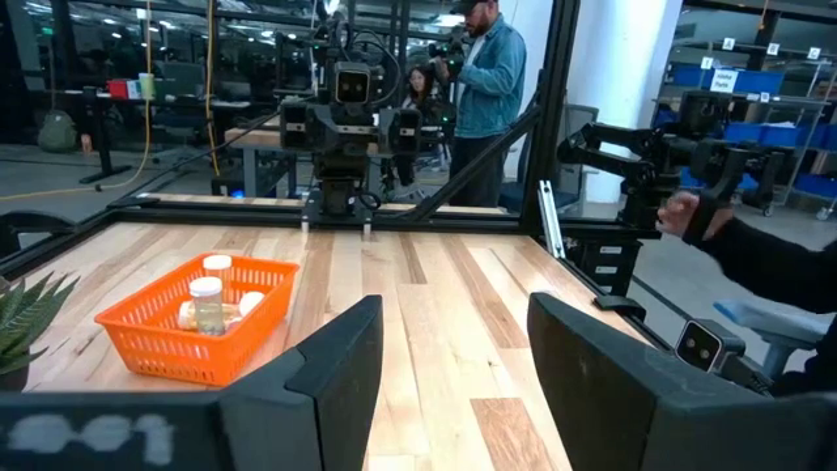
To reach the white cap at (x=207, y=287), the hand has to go left.
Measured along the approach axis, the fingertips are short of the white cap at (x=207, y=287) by 9 in.
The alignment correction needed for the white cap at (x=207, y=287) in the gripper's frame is 8 in to the left and 4 in down.
